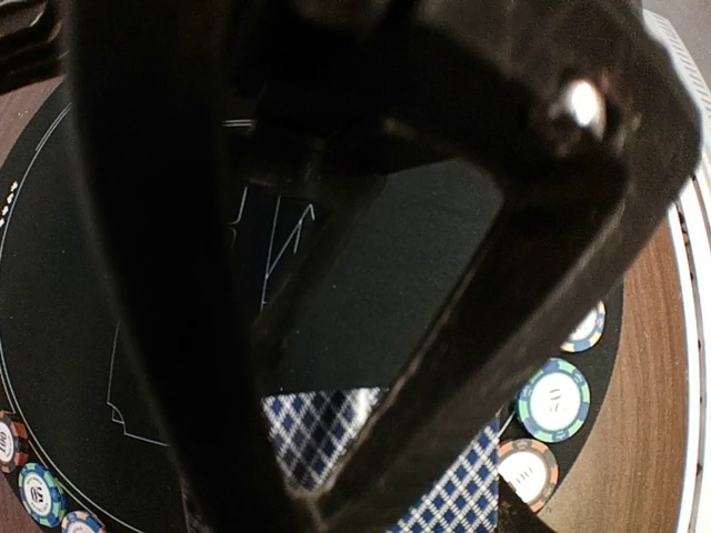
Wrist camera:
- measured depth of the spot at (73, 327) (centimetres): 17.6
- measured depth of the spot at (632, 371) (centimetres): 16.8
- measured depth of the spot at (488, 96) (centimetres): 2.9
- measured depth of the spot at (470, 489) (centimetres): 6.1
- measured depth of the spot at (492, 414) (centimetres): 4.0
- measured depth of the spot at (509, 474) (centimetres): 14.8
